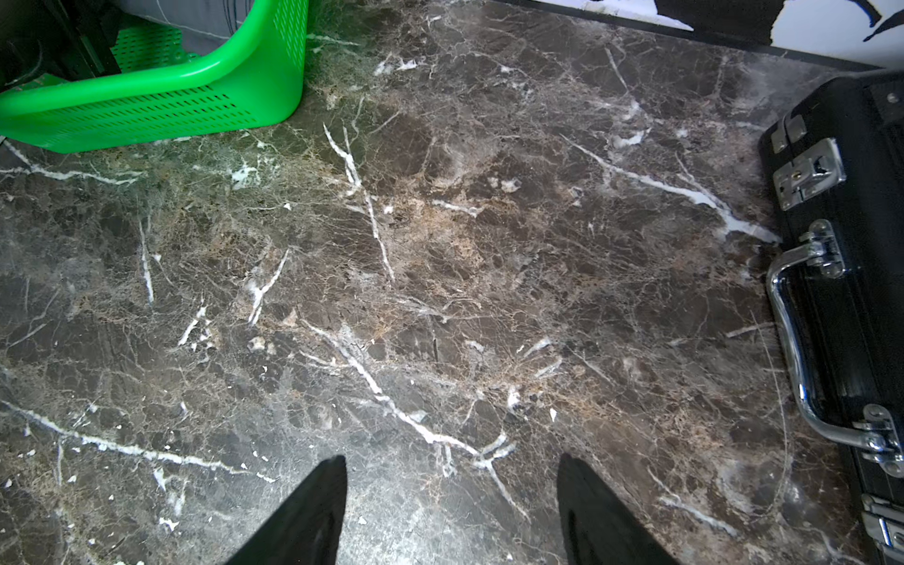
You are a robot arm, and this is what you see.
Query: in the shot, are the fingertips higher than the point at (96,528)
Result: Yes.
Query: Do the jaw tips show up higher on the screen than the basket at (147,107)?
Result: No.
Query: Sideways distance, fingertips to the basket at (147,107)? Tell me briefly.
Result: 0.268 m to the left.
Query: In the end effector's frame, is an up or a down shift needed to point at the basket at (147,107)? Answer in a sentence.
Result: You'd move up.
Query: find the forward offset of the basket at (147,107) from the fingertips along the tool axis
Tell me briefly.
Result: 0.251 m in the pointing direction.
